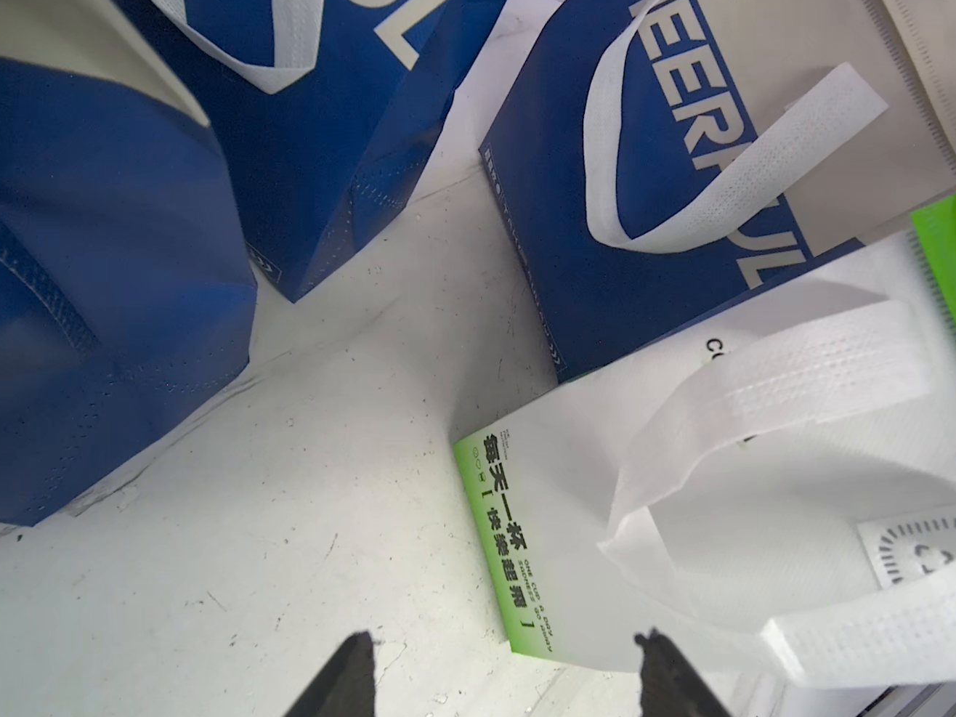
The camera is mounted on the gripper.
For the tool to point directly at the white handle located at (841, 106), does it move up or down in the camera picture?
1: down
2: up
2
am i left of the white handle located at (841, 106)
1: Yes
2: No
1
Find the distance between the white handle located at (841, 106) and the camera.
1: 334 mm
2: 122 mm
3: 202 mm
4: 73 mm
3
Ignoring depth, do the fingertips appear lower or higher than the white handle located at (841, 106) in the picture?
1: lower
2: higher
1
